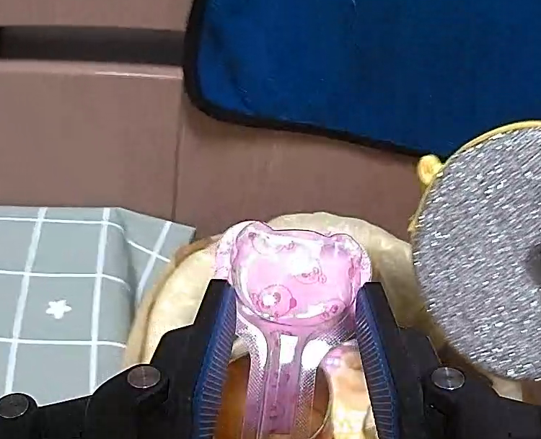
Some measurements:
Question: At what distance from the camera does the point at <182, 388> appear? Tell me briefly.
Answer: About 80 mm from the camera.

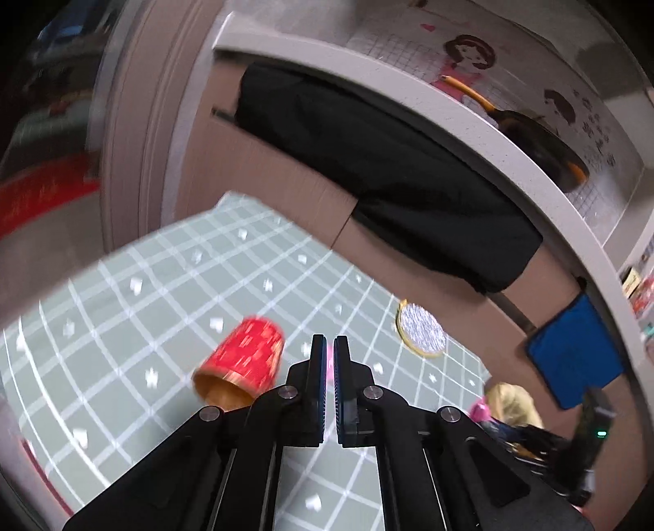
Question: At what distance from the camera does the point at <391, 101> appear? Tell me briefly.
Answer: About 318 mm from the camera.

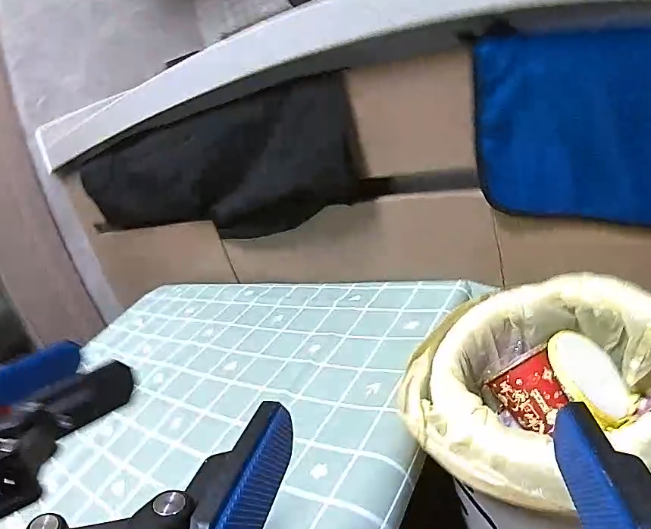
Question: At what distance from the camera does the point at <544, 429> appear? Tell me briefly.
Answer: About 345 mm from the camera.

